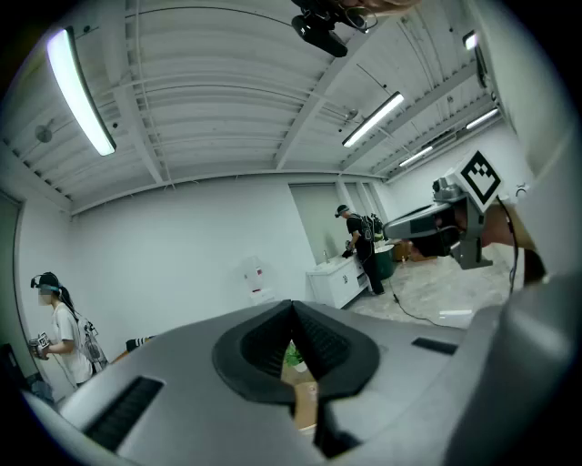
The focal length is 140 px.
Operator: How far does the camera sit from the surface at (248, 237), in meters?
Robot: It's about 2.148 meters away.
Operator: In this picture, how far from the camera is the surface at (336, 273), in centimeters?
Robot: Maybe 208.1 centimeters.
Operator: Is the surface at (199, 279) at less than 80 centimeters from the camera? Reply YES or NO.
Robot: NO.
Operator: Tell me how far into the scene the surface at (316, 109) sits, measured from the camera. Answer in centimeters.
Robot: I'd say 139.4 centimeters.
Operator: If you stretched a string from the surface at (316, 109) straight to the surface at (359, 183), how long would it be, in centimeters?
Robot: I get 329.2 centimeters.
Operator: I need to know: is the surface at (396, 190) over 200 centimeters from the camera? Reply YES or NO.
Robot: YES.
